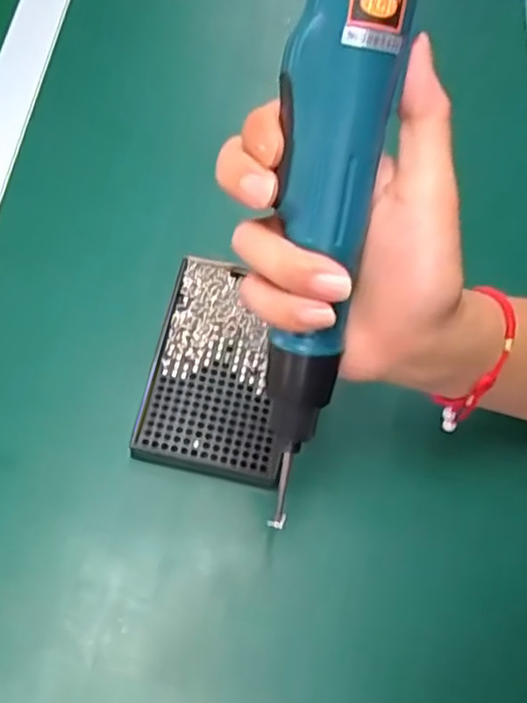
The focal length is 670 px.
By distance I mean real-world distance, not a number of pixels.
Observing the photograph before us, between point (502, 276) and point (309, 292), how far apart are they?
0.83 m

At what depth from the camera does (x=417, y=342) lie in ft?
0.94

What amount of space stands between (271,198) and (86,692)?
0.87m

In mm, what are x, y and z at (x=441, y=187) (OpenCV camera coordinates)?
(67, -62, 264)

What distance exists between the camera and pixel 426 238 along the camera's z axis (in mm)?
265

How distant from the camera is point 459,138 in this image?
0.87 metres

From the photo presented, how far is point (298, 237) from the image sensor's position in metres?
0.28

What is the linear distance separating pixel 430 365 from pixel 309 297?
2.72 inches

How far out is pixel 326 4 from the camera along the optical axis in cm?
24.4

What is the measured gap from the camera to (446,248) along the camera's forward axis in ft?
0.87

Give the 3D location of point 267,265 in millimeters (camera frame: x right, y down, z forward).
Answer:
(1, -34, 273)

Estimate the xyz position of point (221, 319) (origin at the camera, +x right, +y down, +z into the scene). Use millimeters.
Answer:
(-29, -20, 436)

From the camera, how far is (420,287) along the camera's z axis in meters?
0.27

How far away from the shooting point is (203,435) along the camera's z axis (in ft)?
1.32

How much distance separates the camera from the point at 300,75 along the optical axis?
0.26 meters

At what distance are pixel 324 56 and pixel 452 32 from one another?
1.863 feet
